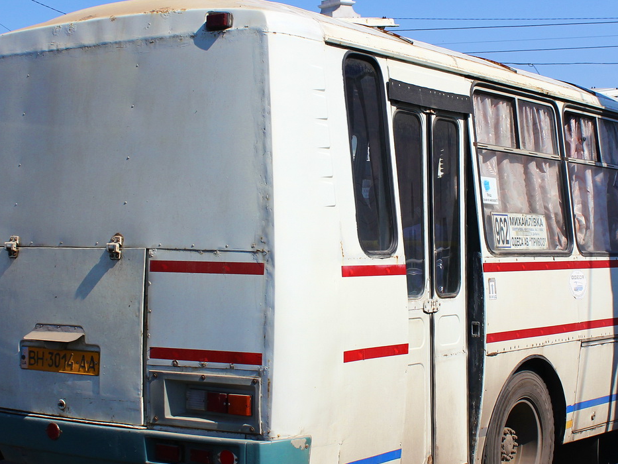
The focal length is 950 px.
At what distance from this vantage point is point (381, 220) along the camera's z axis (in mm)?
4981

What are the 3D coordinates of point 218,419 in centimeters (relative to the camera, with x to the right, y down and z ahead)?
(-42, 87, 440)

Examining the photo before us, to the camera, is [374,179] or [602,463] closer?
[374,179]

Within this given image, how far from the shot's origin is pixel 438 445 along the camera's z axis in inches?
212

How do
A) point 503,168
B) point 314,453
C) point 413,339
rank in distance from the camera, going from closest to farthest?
point 314,453 → point 413,339 → point 503,168

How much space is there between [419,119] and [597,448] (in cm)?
360

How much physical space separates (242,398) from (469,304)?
6.35ft

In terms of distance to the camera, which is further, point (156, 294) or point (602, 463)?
point (602, 463)

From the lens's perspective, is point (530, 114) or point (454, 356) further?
point (530, 114)

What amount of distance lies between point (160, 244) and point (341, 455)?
1.35 meters

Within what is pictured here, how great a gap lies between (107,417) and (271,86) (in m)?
1.83

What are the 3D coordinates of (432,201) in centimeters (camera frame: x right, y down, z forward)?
(72, -18, 551)

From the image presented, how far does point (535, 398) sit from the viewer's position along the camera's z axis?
6374 mm

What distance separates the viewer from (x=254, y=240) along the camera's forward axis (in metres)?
4.40

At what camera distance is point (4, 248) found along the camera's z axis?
5.20m

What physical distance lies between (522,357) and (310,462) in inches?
88.7

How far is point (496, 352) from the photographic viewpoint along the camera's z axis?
5.84 meters

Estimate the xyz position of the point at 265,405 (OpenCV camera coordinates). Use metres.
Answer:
(-0.20, 0.78, 4.28)

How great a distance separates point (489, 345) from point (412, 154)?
1295 mm

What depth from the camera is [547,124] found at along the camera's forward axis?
22.8 ft

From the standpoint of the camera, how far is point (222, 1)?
15.8ft

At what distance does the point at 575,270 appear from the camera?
22.5ft

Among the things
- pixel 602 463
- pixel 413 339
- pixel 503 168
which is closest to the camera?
pixel 413 339
